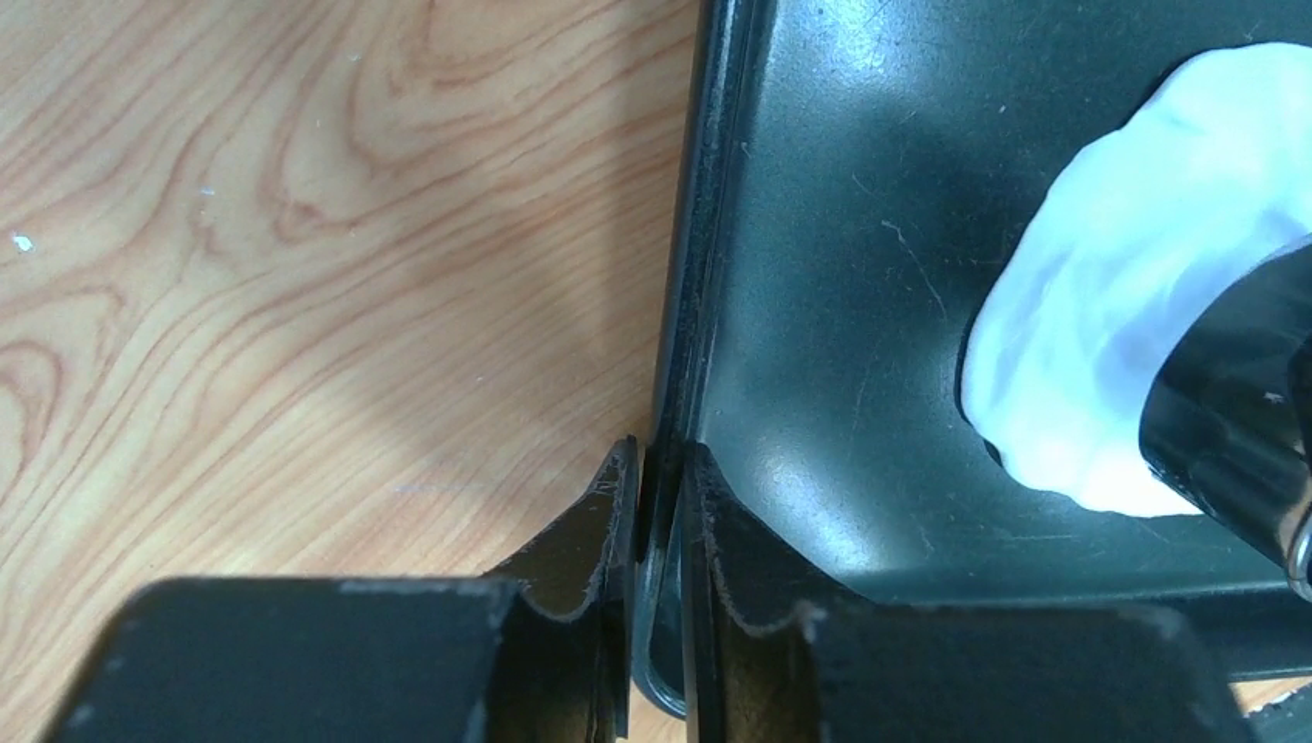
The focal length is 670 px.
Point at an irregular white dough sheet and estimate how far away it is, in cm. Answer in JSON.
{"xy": [1178, 205], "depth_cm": 14.3}
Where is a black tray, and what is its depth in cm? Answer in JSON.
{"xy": [895, 116], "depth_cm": 12.7}
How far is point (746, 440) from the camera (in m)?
0.160
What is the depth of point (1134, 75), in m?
0.130
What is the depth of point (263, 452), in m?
0.139
